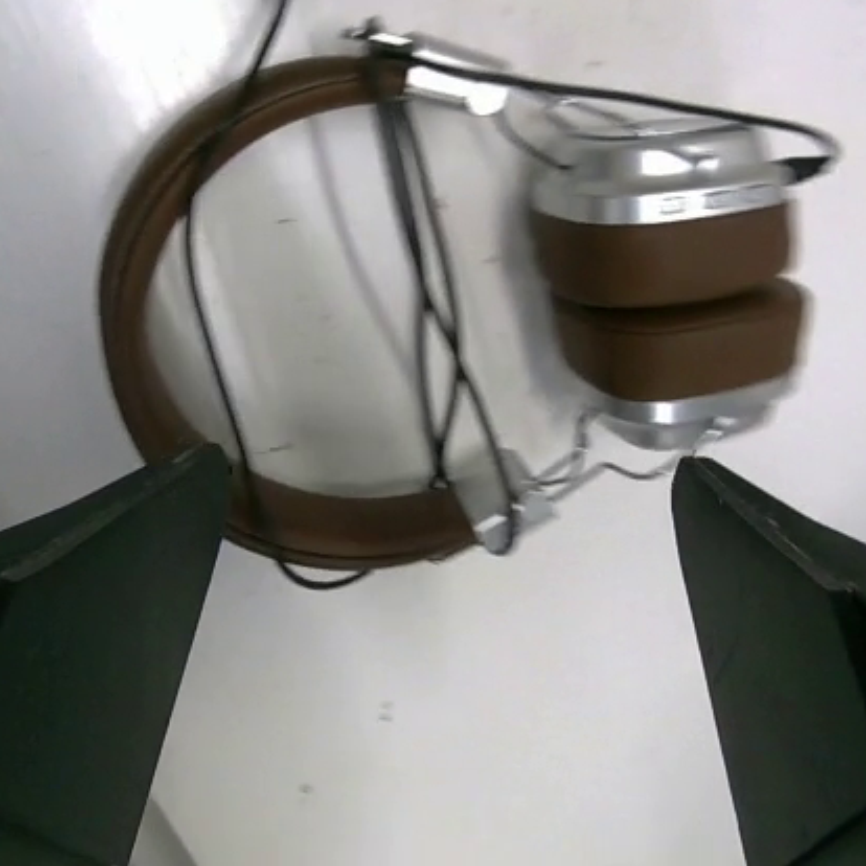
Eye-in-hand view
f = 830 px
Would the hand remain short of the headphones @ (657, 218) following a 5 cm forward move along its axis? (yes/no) Yes
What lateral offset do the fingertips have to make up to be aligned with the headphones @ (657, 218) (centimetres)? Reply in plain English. 5.2 cm to the right to line up with the headphones @ (657, 218).
